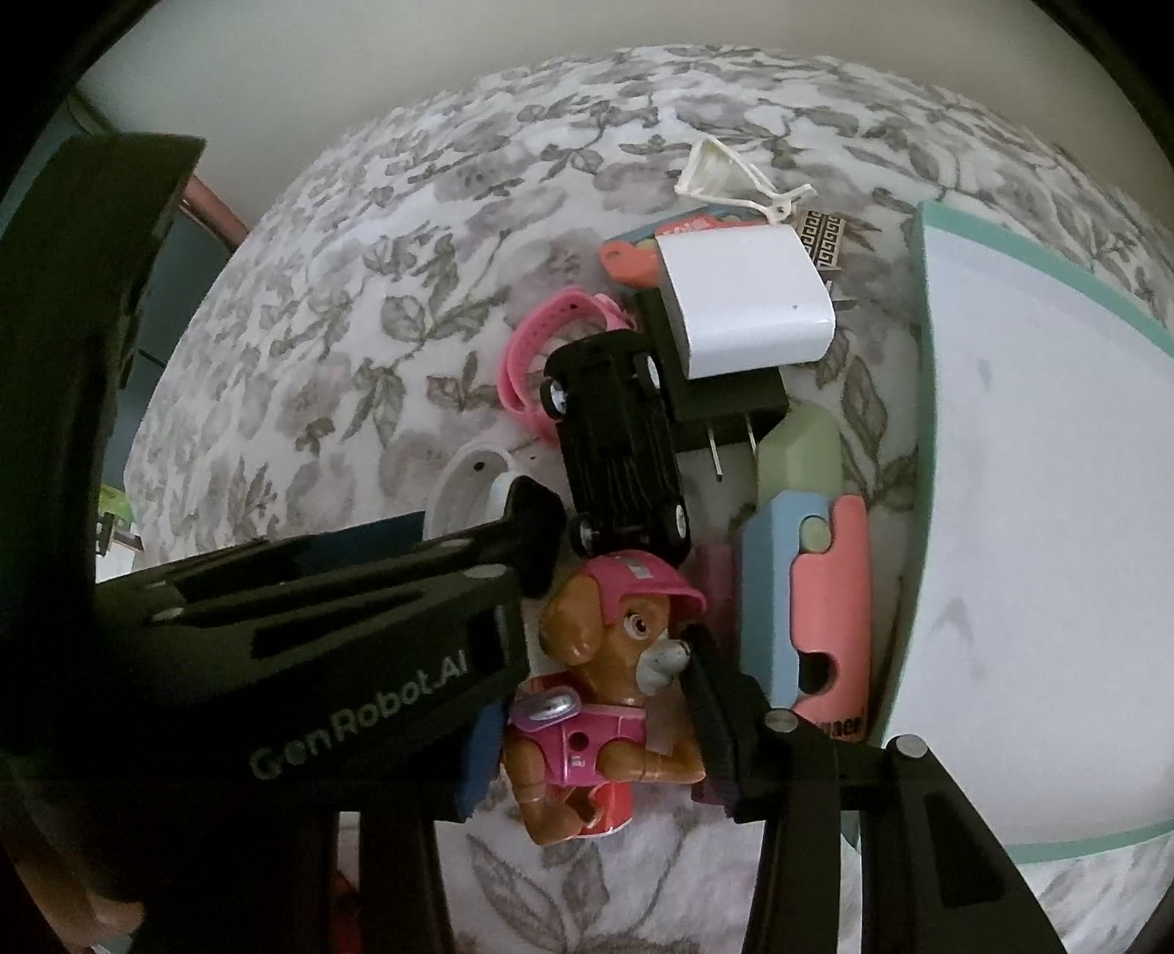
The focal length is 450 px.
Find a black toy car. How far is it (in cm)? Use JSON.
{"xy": [601, 389], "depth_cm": 12.5}
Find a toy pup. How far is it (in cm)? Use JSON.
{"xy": [577, 733], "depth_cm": 9.9}
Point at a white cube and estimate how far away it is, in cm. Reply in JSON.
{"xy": [748, 299], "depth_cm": 10.0}
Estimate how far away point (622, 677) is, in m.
0.101
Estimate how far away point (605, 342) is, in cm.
12.4
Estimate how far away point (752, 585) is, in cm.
11.0
